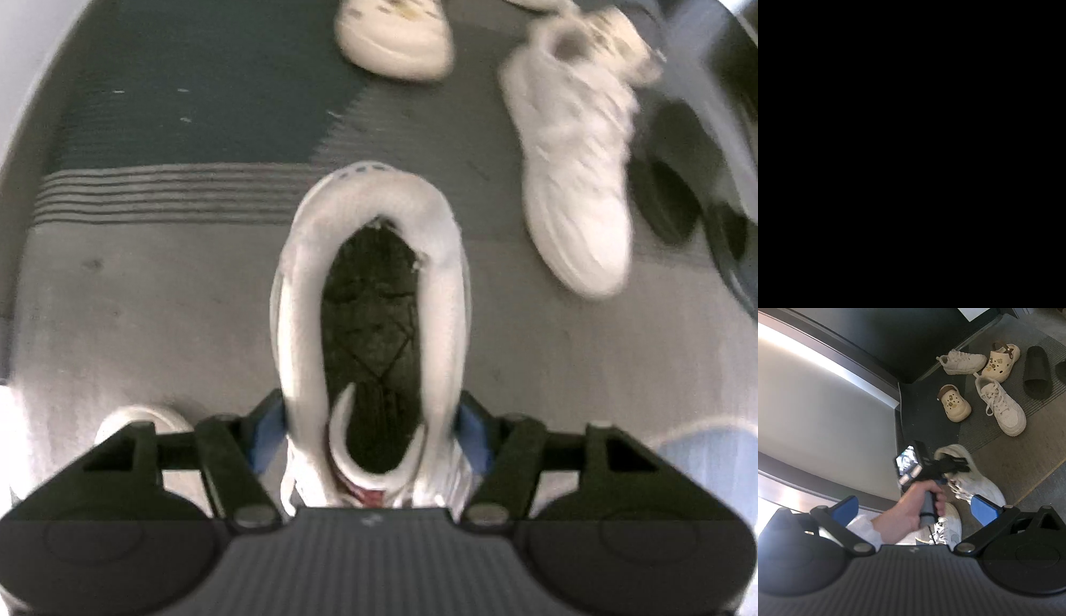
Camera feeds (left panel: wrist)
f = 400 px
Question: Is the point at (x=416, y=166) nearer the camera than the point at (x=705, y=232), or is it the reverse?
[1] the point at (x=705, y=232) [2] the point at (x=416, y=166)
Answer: [2]

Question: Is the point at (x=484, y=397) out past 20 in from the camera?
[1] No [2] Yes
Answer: [1]

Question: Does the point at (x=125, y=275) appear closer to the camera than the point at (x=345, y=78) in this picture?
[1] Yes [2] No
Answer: [1]

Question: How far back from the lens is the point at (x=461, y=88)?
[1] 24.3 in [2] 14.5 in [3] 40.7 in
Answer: [2]

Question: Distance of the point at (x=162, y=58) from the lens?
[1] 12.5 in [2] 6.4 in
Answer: [1]

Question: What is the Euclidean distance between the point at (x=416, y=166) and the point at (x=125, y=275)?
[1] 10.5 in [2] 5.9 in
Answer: [1]

